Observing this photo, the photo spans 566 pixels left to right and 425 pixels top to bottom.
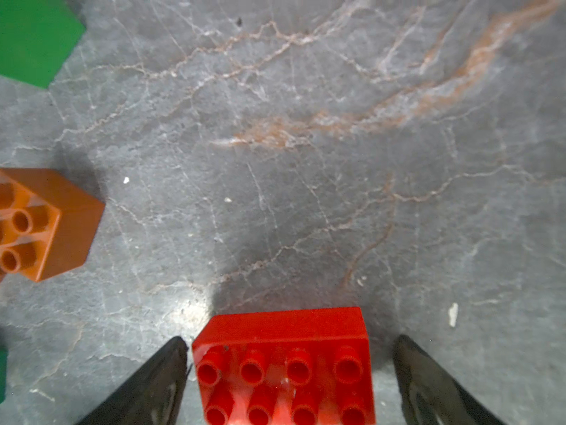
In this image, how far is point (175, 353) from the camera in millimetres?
87

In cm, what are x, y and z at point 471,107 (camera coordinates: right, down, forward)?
(6.5, -3.4, 8.0)

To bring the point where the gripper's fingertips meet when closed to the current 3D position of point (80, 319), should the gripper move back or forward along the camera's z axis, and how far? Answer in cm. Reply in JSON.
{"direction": "forward", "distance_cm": 2.5}

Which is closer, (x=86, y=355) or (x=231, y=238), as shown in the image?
(x=231, y=238)

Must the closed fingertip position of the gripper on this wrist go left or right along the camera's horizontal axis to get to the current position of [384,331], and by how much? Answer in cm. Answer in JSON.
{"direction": "right", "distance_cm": 3.8}

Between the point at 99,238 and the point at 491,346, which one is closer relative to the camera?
the point at 491,346

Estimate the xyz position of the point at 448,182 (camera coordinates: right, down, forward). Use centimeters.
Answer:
(6.0, -1.0, 8.4)

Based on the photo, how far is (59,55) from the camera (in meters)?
0.099

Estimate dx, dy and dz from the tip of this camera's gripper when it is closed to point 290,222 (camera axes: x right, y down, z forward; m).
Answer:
(-0.001, -0.046, 0.001)

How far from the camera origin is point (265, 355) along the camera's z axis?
0.275ft

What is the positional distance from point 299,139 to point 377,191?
3.5cm

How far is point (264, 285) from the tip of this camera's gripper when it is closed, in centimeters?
2.5

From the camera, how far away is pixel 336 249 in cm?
9.5

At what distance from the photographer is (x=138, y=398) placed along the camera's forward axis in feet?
0.221

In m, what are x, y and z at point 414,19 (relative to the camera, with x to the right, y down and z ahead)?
(0.045, -0.061, 0.079)

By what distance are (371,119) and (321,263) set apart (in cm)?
5.5

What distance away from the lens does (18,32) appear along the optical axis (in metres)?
0.085

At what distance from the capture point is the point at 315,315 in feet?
0.310

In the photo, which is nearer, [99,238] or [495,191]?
[495,191]

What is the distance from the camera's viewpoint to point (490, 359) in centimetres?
9.0

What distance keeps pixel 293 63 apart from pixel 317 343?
93mm

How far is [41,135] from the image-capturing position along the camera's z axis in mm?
110

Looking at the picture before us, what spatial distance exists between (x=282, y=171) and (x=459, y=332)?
0.091 meters

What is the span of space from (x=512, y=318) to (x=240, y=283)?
4.20 inches

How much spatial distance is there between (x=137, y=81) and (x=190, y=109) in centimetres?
2.5
